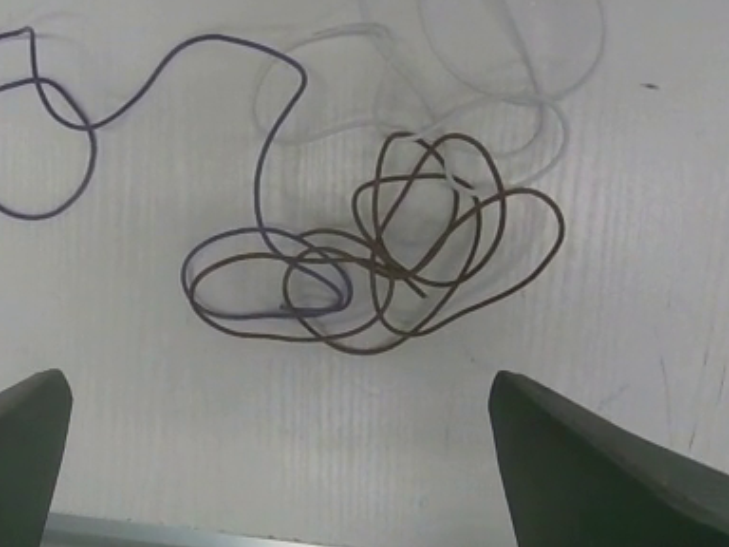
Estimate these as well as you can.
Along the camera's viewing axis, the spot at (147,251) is 291 millimeters out.
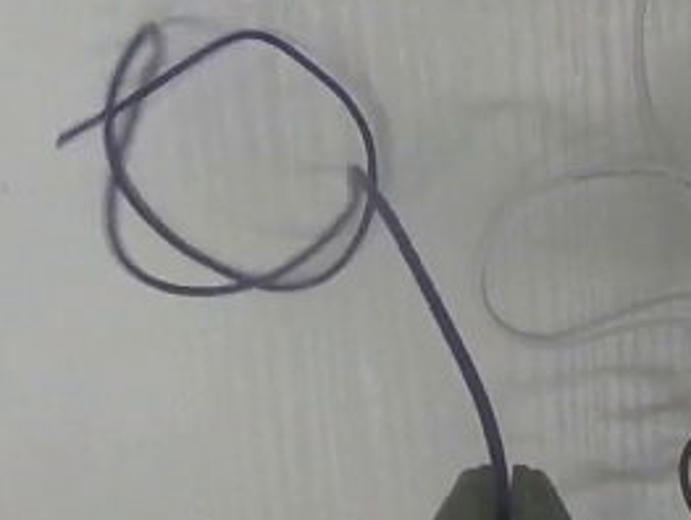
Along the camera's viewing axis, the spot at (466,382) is 241 millimeters out.
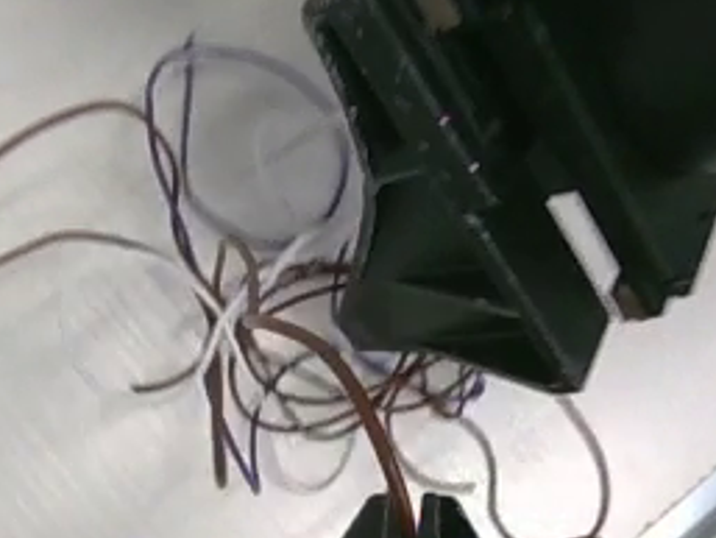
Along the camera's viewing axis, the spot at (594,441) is 347 millimeters out.
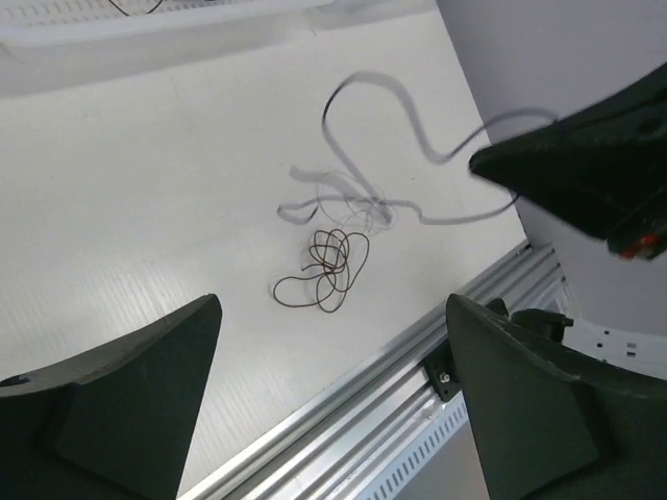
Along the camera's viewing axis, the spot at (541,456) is 81 millimeters out.
